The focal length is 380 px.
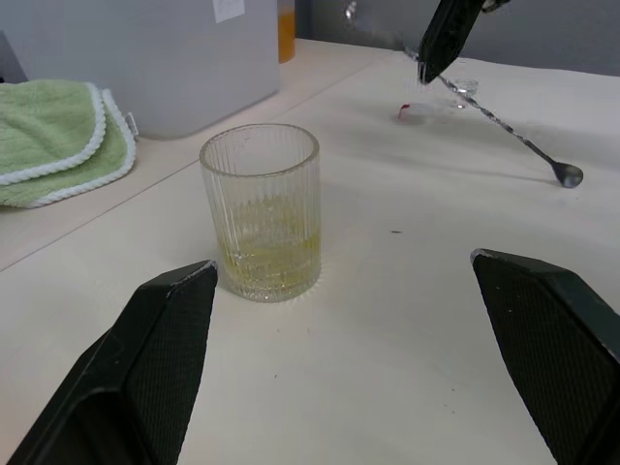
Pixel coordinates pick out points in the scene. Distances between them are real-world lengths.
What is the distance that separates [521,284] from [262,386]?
16.0 centimetres

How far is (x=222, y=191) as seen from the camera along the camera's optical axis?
0.216 metres

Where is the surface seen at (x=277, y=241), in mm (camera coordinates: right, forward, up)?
(-20, 232, -7)

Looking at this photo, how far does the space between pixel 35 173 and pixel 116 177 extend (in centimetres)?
6.7

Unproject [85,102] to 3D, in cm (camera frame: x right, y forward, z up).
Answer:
(-22.1, 37.5, 12.5)

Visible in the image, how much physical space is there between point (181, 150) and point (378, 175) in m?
0.219

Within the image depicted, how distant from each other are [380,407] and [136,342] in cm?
16.1

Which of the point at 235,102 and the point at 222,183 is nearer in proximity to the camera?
the point at 222,183

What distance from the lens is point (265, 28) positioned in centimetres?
48.0

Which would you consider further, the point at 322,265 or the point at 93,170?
the point at 93,170

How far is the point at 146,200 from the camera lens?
1.173ft

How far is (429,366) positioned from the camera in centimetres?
20.8

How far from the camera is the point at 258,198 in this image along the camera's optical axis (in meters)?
0.214

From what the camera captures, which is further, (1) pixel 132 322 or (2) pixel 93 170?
(2) pixel 93 170

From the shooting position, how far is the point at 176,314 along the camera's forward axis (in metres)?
0.073

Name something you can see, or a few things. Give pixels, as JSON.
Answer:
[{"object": "glass", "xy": [259, 211]}]

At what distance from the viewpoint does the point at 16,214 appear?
13.31 inches

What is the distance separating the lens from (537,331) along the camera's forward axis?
0.074 metres
